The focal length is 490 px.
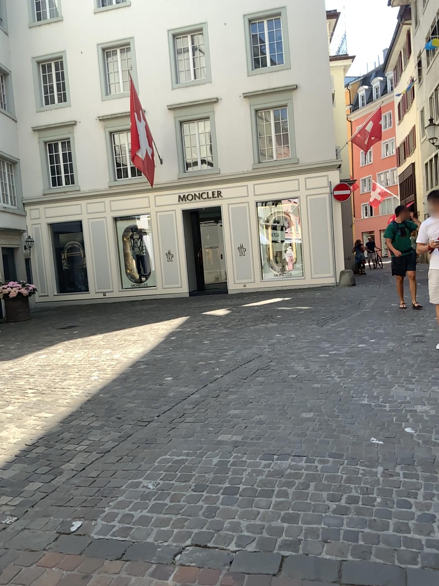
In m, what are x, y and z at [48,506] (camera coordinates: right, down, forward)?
(-0.98, 1.22, 2.78)

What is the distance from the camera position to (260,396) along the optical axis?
4434 mm

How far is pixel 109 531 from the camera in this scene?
2.45 m

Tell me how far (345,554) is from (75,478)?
1.76 metres

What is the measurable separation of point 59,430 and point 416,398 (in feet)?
9.46

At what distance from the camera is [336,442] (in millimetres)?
3234

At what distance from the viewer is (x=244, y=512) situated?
2475mm

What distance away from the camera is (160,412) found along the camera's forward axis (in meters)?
4.26

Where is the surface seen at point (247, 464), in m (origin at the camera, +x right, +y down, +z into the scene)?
(0.16, 1.07, 3.01)

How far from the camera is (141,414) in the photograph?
13.9 ft

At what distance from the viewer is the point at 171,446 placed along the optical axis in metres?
3.44

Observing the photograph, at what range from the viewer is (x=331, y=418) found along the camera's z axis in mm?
3658

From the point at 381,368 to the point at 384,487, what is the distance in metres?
2.33

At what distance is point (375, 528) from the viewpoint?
2.25m

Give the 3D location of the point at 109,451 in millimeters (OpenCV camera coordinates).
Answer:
(-784, 1131, 3465)
